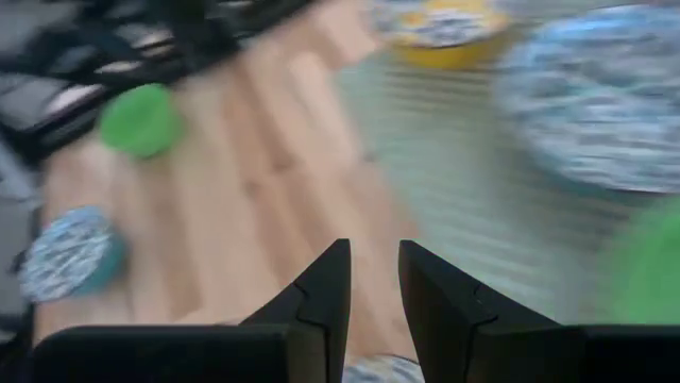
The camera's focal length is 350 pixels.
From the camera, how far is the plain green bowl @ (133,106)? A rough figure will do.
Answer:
Close to 22 inches.
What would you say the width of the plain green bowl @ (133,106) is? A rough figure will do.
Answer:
I'd say 5 inches.
